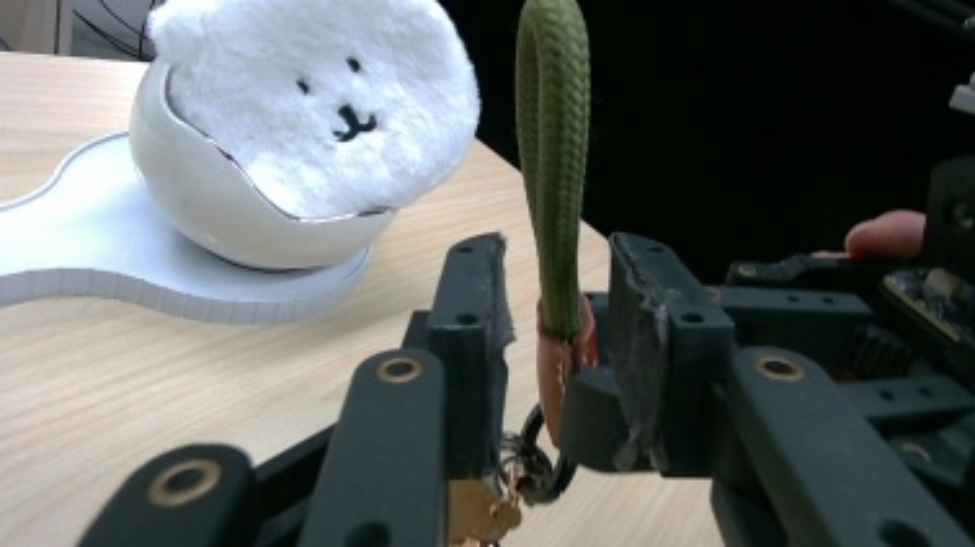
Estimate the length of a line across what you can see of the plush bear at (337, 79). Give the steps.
Actual size: about 12.6 cm
Opposite edges: (207, 133), (455, 32)
Size in pixels = sqrt((455 - 207)^2 + (133 - 32)^2) = 268 px
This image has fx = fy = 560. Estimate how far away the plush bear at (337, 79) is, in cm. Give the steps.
Distance = focal length * actual size / size in pixels = 560 * 12.6 / 268 = 26.3 cm
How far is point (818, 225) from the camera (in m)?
0.85
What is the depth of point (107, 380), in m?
0.22
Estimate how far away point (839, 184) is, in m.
0.83
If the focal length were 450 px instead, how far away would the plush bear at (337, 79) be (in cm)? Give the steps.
Distance = focal length * actual size / size in pixels = 450 * 12.6 / 268 = 21.2 cm
